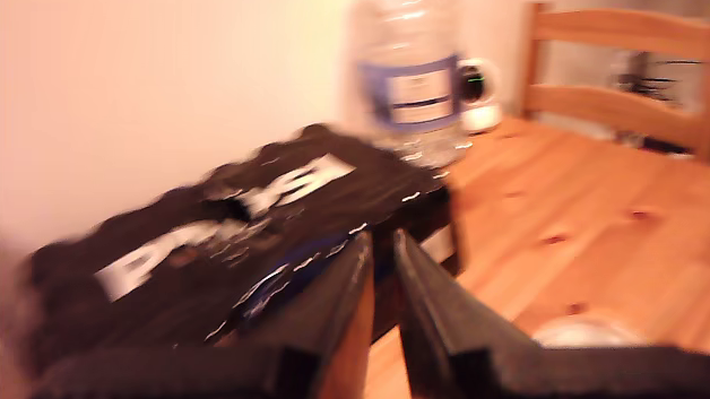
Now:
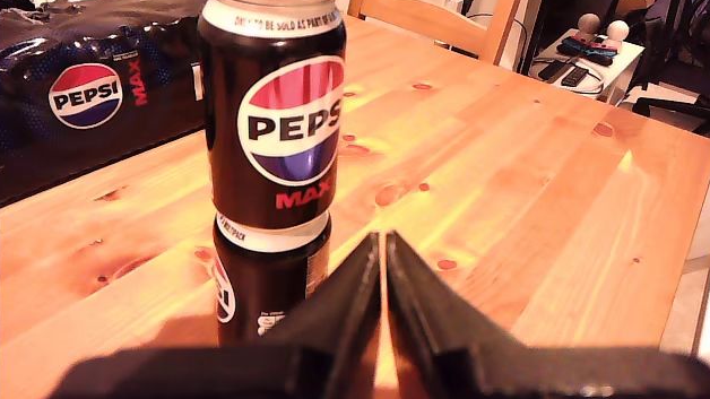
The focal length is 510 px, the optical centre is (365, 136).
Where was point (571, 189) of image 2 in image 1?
out of view
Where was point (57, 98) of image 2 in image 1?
hidden
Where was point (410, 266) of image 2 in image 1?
on the gripper
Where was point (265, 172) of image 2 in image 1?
out of view
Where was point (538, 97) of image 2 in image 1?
out of view
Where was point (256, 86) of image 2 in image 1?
out of view
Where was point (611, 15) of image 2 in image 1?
out of view
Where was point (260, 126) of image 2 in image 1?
out of view
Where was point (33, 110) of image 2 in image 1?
hidden
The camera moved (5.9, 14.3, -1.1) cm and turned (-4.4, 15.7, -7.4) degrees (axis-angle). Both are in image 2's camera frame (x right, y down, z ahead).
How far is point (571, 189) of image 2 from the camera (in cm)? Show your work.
Same point in image 1: out of view, so can't triangulate
Depth ≈ 51.9 cm
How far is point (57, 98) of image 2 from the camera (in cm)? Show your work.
Same point in image 1: hidden, so can't triangulate
Depth ≈ 41.8 cm
